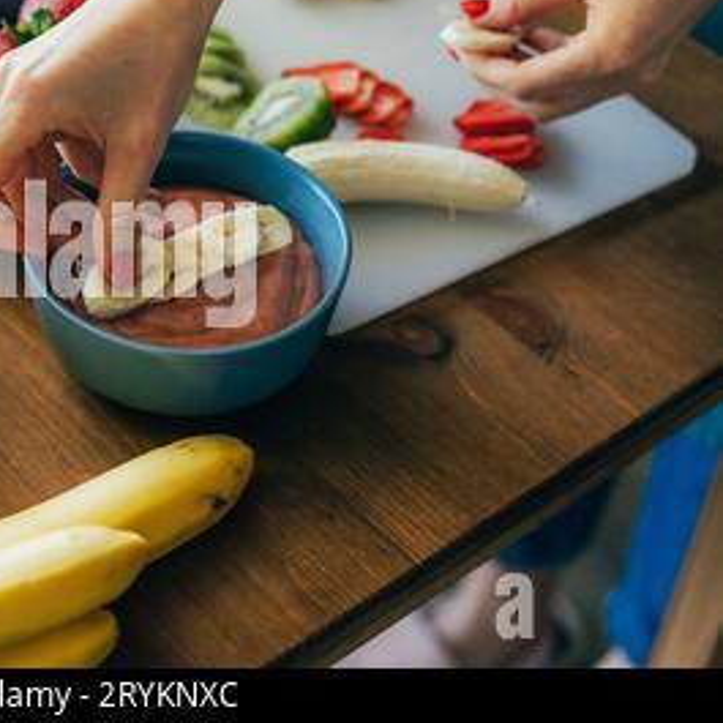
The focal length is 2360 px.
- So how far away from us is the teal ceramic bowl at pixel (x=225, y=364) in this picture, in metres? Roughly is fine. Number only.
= 0.87
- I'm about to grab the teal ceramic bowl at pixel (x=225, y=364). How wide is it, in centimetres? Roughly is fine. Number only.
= 11
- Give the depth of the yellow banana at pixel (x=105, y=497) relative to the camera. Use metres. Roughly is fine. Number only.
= 0.85
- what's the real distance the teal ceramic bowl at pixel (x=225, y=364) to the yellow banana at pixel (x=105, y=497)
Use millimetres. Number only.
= 67
